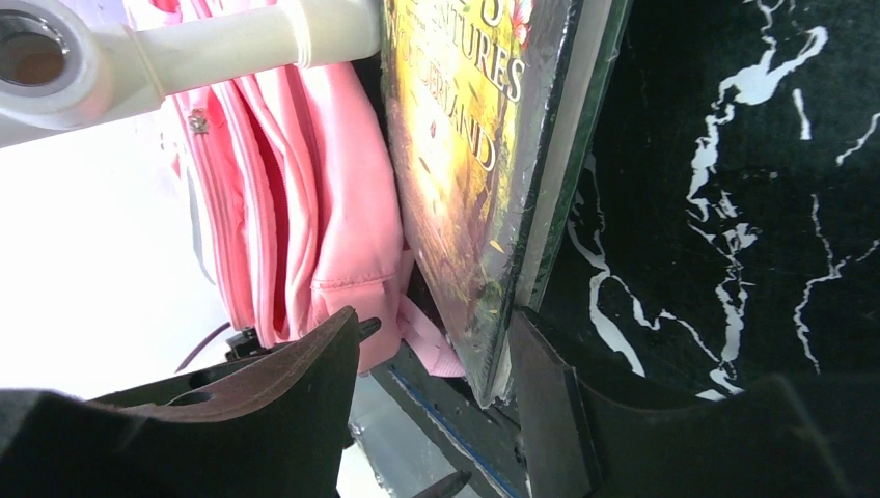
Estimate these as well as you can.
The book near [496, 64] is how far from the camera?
The book near [496, 64] sits about 122mm away.
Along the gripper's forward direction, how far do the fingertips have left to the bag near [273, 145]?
It's 138mm.
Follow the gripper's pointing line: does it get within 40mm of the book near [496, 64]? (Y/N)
N
